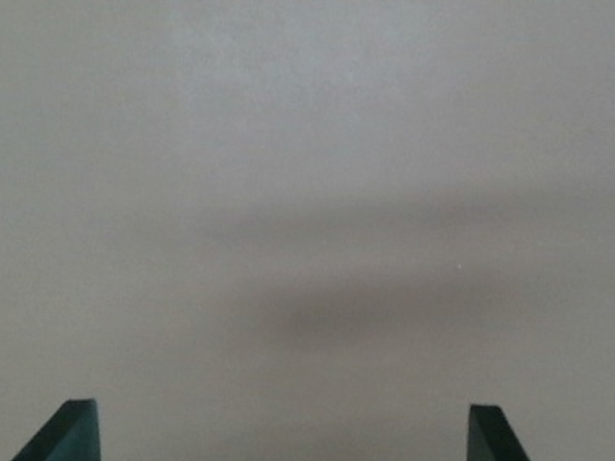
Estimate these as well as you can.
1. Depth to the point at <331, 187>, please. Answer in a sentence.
Looking through the camera, the point at <331, 187> is about 57.3 cm away.
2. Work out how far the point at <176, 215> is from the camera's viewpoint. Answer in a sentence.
The camera's distance to the point at <176, 215> comes out to 58.3 cm.
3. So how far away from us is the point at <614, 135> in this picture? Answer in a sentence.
In camera coordinates, the point at <614, 135> has a depth of 55.4 cm.
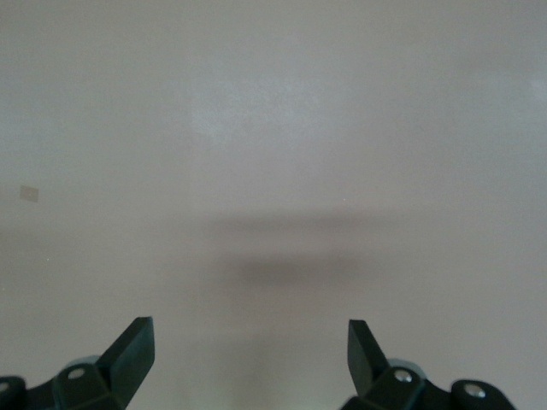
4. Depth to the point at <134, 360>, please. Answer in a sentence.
Looking through the camera, the point at <134, 360> is about 12.9 cm away.
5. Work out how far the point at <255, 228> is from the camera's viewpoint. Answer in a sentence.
The camera's distance to the point at <255, 228> comes out to 55.9 cm.
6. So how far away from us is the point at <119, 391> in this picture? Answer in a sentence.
In camera coordinates, the point at <119, 391> has a depth of 11.8 cm.
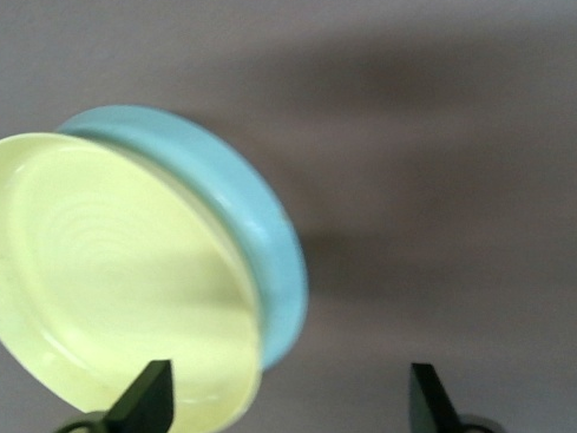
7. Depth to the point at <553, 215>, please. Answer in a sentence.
Looking through the camera, the point at <553, 215> is about 18.4 cm away.
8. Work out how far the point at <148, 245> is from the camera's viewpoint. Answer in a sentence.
The camera's distance to the point at <148, 245> comes out to 22.3 cm.
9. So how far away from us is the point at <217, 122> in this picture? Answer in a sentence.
In camera coordinates, the point at <217, 122> has a depth of 22.3 cm.
